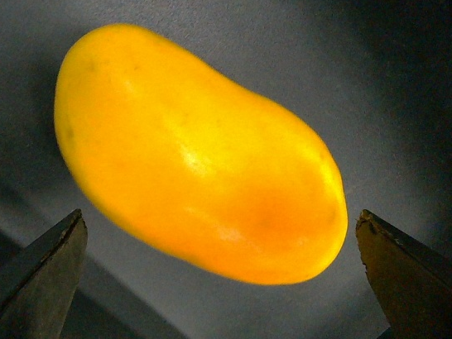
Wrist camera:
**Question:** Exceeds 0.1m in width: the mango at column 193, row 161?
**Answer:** no

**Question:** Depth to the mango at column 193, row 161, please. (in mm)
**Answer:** around 83mm

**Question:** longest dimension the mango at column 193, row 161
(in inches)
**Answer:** around 3.9in

